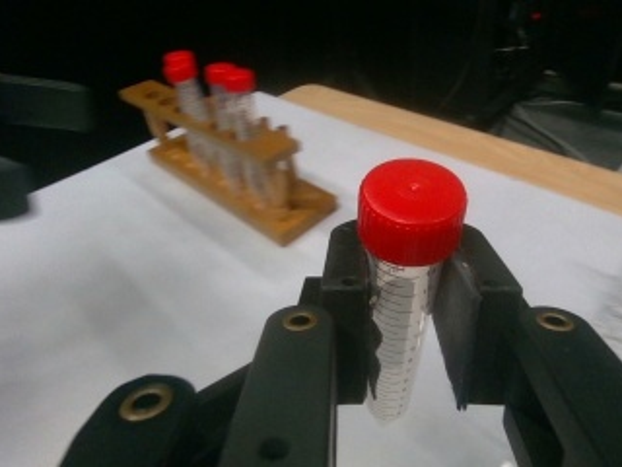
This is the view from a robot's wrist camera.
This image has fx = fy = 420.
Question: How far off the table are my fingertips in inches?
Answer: 6.2in.

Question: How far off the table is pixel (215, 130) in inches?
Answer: 3.2in.

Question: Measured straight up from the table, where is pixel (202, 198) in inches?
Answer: 0.0in.

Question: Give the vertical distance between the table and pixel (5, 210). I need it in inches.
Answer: 5.8in.

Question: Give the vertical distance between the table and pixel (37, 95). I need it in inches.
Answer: 6.2in.

